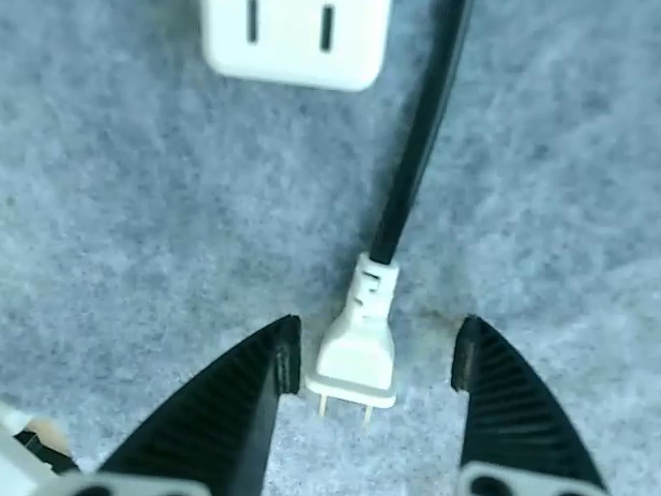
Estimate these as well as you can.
- How much further away from here is the surface at (15, 219) than the surface at (448, 114)?
a: 5cm
b: 3cm
- b: 3cm
- Estimate depth: the white outlet socket seen at (298, 35).
a: 8cm
b: 4cm
- a: 8cm
- Using depth, how far is the white two-prong plug seen at (359, 351) from the white outlet socket seen at (298, 35)?
a: 8cm
b: 4cm
- a: 8cm
- Can you see whether the surface at (186, 145) or the surface at (606, 427) is farther from the camera?
a: the surface at (606, 427)
b: the surface at (186, 145)
- a: the surface at (606, 427)
